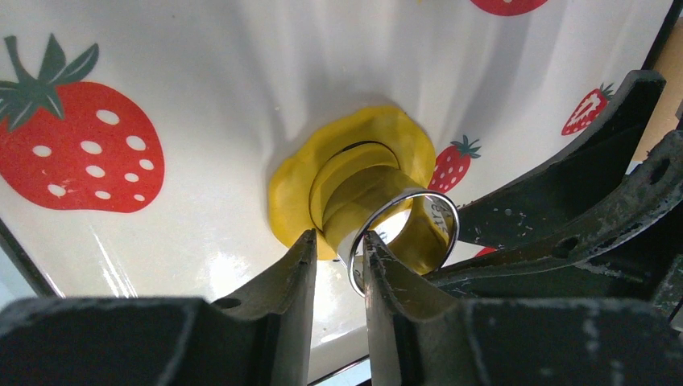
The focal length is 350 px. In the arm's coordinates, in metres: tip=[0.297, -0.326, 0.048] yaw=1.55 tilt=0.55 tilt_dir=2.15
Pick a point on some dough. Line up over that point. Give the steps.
Dough: at (288, 187)
Spot straight below the gripper: (316, 207)
Gap right in the image ≈ -0.012 m
Gap up in the image ≈ 0.013 m
Image right, in the arm's axes = (cos(yaw), sin(yaw)) = (cos(1.55), sin(1.55)) = (0.021, 1.000)
Image up, in the arm's axes = (-sin(yaw), cos(yaw)) = (-1.000, 0.021)
Move = gap right · image right + gap up · image up = -0.012 · (0.021, 1.000) + 0.013 · (-1.000, 0.021) = (-0.013, -0.012) m
Target = tip + move = (0.297, -0.326) + (-0.013, -0.012) = (0.284, -0.338) m
Distance to move = √((-0.013)² + (-0.012)²) = 0.018 m
Lined up before moving (within 0.02 m)? 0.018 < 0.02, so yes
